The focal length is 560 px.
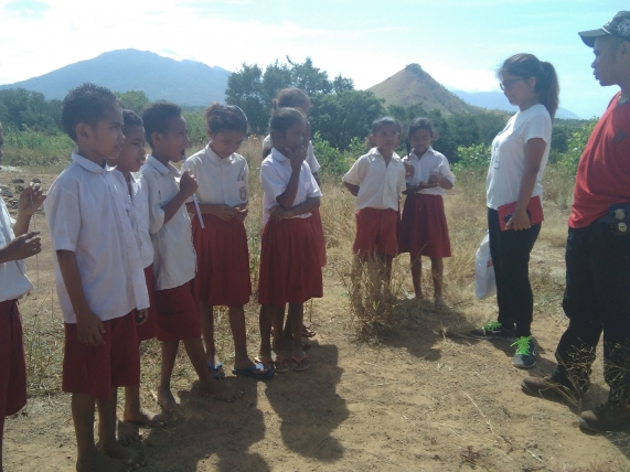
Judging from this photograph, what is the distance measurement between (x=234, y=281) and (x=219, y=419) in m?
0.75

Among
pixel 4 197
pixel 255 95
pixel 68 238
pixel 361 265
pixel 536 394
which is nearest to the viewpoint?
pixel 68 238

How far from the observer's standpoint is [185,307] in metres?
2.79

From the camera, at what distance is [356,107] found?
19.4 m

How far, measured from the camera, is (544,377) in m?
3.29

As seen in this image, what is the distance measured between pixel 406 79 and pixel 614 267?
2328 inches

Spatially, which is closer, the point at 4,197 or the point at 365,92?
the point at 4,197

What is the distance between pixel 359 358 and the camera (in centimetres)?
372

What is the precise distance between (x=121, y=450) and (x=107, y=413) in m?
0.20

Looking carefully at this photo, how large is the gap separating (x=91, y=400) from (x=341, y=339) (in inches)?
83.1

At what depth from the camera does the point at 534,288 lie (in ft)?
16.4

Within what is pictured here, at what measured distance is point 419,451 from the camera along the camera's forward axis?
2615 mm

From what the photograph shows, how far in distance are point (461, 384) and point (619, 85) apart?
1797mm

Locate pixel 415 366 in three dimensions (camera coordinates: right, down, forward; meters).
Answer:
(0.64, 0.83, 3.61)

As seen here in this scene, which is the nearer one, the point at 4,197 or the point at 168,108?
the point at 168,108

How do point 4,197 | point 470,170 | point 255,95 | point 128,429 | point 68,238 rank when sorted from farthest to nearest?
point 255,95
point 470,170
point 4,197
point 128,429
point 68,238

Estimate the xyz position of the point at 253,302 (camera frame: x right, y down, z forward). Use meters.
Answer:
(-0.51, 0.55, 4.58)

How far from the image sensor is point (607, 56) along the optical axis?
2.74 meters

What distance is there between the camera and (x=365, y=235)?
442 centimetres

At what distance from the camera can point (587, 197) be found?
9.30 feet

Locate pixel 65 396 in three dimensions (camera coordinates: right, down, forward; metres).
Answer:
(-1.41, 0.91, 3.07)

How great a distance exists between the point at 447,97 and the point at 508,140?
57296mm

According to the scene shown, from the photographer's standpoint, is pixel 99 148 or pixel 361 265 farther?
pixel 361 265
